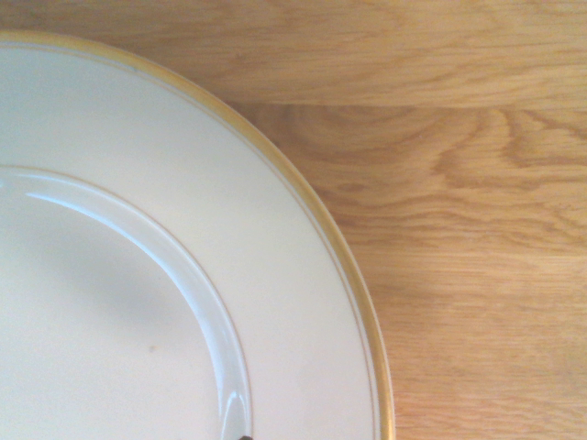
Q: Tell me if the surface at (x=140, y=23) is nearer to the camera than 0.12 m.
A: no
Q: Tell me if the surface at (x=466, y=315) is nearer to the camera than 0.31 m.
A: yes
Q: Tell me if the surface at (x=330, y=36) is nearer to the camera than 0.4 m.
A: yes
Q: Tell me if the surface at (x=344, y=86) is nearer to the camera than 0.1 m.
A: no
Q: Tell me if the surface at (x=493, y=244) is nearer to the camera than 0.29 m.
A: yes
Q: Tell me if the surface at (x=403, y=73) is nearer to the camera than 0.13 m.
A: no
